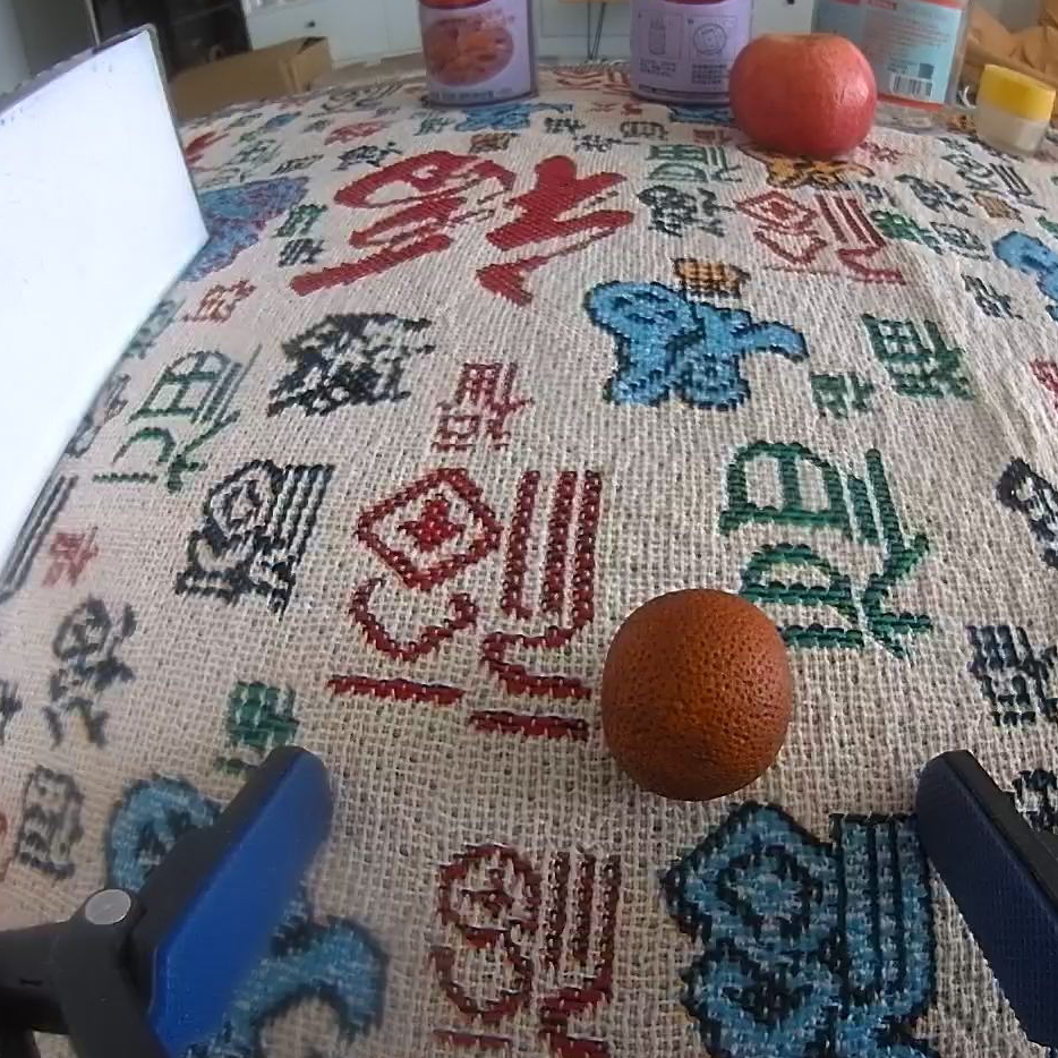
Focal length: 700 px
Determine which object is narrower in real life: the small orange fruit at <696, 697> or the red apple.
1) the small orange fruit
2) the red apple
1
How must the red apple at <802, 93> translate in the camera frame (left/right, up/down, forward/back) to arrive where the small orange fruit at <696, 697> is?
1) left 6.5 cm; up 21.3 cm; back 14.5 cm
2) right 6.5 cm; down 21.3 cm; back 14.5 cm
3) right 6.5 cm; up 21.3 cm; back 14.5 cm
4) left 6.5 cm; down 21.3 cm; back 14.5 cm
4
